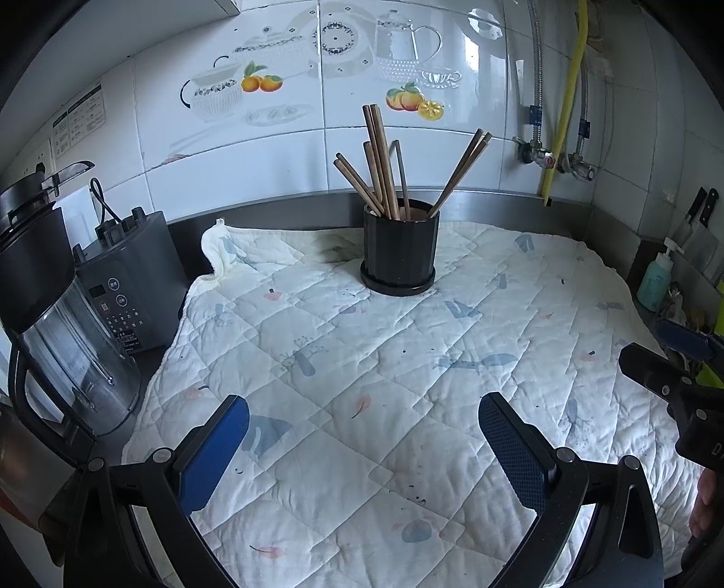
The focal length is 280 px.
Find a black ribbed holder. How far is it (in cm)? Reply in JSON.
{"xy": [398, 262], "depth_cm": 35.7}
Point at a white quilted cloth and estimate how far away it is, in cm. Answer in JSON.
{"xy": [363, 474], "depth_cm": 19.8}
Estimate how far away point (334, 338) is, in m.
0.320
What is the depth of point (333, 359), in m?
0.295
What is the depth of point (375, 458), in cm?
20.9
